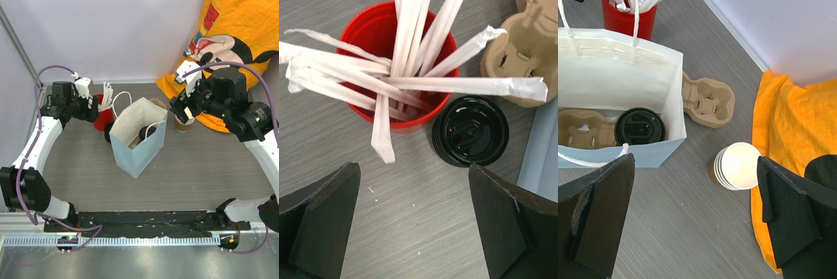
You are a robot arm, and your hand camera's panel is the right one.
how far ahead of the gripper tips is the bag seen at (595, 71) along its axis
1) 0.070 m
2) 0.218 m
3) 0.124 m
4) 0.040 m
2
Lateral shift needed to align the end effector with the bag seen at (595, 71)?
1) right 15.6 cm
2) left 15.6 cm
2
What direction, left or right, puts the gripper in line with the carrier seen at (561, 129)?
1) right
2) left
2
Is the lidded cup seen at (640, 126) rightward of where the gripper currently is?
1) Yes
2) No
2
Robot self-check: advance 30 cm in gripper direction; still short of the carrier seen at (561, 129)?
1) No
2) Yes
1
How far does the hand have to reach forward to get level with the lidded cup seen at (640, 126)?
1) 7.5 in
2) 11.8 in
1
